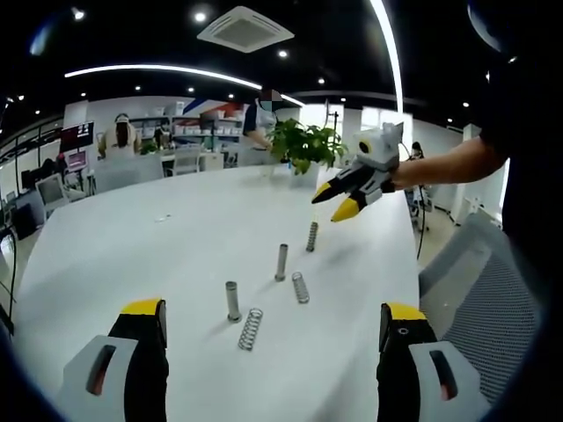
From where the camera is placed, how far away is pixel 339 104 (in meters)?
4.53

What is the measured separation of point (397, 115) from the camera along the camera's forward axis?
3635 millimetres

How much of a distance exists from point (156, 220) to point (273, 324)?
1.335ft

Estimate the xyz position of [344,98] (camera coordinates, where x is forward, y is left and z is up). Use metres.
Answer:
(4.361, -1.908, 3.494)

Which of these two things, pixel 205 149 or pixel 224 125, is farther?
pixel 224 125

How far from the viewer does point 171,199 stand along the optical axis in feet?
1.93

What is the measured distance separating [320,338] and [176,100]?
5480mm

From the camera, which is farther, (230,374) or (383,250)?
(383,250)

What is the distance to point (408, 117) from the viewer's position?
348.4cm

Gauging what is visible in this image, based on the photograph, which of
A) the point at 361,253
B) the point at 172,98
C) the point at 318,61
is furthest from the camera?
the point at 172,98

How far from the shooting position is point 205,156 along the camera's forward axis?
276.7 centimetres

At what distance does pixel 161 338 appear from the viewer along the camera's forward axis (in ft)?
0.21

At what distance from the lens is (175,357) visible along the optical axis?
0.13 m

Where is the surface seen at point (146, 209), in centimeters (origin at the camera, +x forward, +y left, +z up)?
(47.6, 41.4, 2.6)

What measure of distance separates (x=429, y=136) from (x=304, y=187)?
5.06 metres

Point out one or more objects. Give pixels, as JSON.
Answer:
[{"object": "dark sleeve", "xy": [506, 123]}]

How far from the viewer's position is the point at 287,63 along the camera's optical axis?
3.11 metres

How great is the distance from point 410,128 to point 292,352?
5500mm
